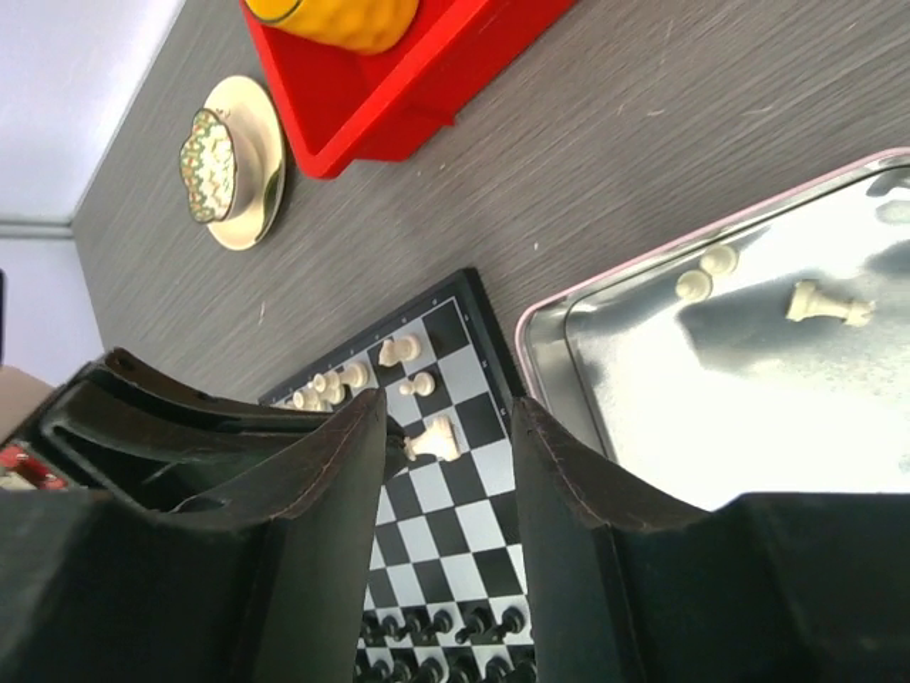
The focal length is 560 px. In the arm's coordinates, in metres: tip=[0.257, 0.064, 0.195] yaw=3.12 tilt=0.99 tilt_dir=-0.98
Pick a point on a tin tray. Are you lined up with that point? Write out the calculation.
Tin tray: at (718, 399)
Where the gripper would land if lowered straight down: (682, 346)
Error right in the picture ≈ 0.019 m
Error up in the picture ≈ -0.026 m
Picture right, in the arm's axes = (cos(yaw), sin(yaw)) = (cos(3.12), sin(3.12)) = (-1.000, 0.022)
Picture up, in the arm's axes = (-sin(yaw), cos(yaw)) = (-0.022, -1.000)
Move = error right × picture right + error up × picture up = 0.019 × (-1.000, 0.022) + (-0.026) × (-0.022, -1.000) = (-0.018, 0.026) m
Goal = tip + move = (0.257, 0.064) + (-0.018, 0.026) = (0.239, 0.090) m
Distance to move = √((-0.018)² + 0.026²) = 0.032 m
Lined up (within 0.02 m)? 0.032 ≥ 0.02, so no
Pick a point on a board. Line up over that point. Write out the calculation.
Board: at (447, 544)
Where the gripper would land if lowered straight down: (682, 346)
Error right in the picture ≈ -0.149 m
Error up in the picture ≈ -0.151 m
Picture right, in the arm's axes = (cos(yaw), sin(yaw)) = (cos(3.12), sin(3.12)) = (-1.000, 0.022)
Picture up, in the arm's axes = (-sin(yaw), cos(yaw)) = (-0.022, -1.000)
Move = error right × picture right + error up × picture up = -0.149 × (-1.000, 0.022) + (-0.151) × (-0.022, -1.000) = (0.152, 0.148) m
Goal = tip + move = (0.257, 0.064) + (0.152, 0.148) = (0.409, 0.212) m
Distance to move = √(0.152² + 0.148²) = 0.212 m
Already lined up (within 0.02 m)? 0.212 ≥ 0.02, so no
